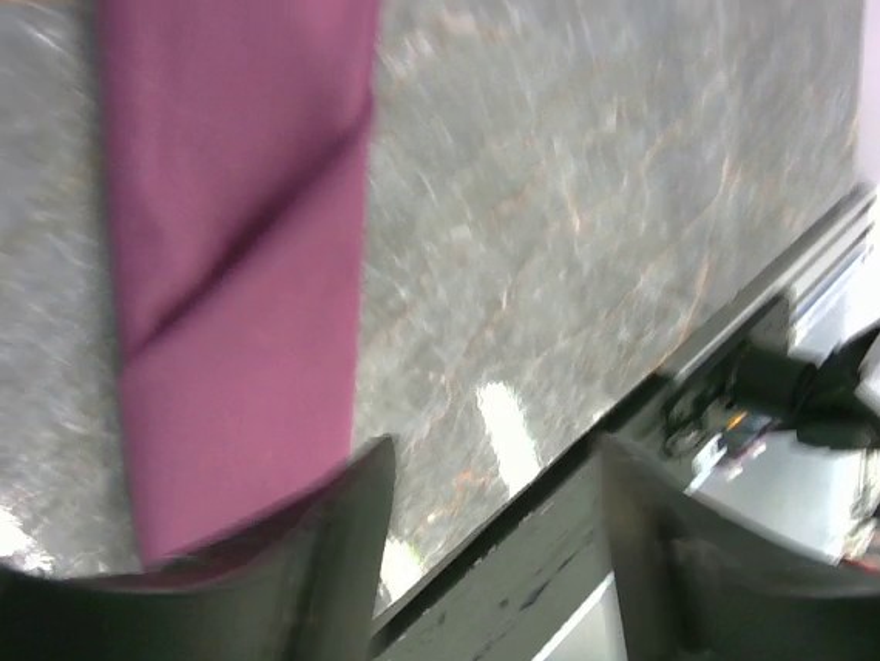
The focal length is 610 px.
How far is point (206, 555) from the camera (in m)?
0.08
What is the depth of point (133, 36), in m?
0.18
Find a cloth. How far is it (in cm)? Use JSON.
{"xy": [238, 98], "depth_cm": 20.3}
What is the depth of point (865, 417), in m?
0.42
